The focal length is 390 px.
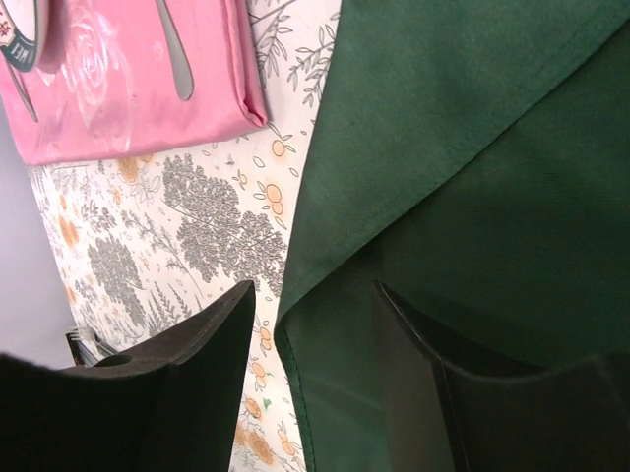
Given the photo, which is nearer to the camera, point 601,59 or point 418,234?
point 601,59

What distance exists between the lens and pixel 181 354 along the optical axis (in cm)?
7.9

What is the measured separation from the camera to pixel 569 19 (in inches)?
3.89

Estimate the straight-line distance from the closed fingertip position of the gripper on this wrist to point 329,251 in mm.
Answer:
28

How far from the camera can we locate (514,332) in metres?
0.13

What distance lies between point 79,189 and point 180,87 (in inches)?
10.65

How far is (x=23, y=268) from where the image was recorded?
0.62 meters

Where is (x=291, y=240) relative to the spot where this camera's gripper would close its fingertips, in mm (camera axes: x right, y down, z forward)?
(-10, -19, 40)

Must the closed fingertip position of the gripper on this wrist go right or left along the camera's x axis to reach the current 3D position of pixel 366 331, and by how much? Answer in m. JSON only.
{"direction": "right", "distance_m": 0.026}

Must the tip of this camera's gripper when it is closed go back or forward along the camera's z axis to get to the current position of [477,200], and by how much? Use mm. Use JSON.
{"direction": "back", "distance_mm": 20}

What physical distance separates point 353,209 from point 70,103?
31.8 centimetres

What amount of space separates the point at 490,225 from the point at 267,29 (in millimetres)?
125

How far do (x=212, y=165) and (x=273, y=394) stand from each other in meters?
0.16

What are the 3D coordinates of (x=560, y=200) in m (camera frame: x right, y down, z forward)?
(0.072, -0.012, 0.112)

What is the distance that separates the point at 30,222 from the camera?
0.61m

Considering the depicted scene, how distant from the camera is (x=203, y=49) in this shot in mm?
189

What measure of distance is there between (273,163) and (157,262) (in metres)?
0.19

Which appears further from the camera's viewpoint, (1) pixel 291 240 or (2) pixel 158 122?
(2) pixel 158 122

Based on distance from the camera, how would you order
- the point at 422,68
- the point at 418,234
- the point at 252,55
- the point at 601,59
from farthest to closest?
the point at 252,55 → the point at 418,234 → the point at 422,68 → the point at 601,59

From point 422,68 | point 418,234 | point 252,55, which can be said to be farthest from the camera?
point 252,55

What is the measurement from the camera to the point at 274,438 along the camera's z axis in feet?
0.92

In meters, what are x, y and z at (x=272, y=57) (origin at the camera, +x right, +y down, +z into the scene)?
(-0.019, -0.082, 0.172)

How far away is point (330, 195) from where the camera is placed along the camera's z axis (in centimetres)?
16.7

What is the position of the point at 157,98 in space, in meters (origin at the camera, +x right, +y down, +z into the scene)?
(-0.101, -0.090, 0.244)

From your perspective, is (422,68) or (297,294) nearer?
(422,68)

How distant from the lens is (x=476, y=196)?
0.13 meters

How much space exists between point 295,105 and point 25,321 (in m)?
0.69
